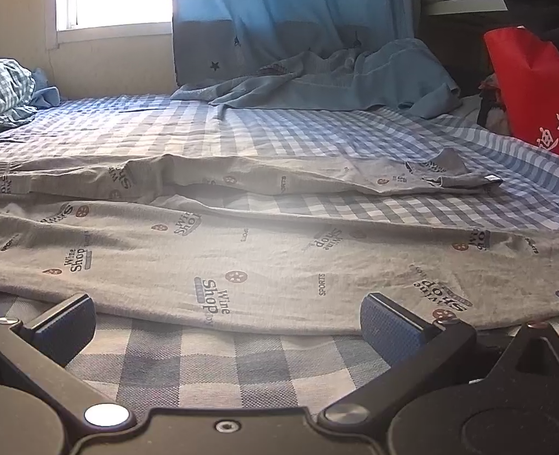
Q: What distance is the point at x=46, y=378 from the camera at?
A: 6.1 centimetres
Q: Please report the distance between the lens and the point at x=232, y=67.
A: 146.9 centimetres
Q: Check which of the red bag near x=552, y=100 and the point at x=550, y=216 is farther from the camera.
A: the red bag near x=552, y=100
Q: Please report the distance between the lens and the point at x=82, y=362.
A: 20.5 centimetres
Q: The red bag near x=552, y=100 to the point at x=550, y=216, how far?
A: 25.7 centimetres
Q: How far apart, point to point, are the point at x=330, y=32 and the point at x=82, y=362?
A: 151.5 centimetres
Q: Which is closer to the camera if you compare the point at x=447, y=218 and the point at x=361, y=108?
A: the point at x=447, y=218
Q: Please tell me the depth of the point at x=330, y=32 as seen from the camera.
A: 144.1 centimetres
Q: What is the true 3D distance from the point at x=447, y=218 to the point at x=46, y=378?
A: 42.8 centimetres
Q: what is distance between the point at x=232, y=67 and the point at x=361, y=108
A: 57.7 centimetres
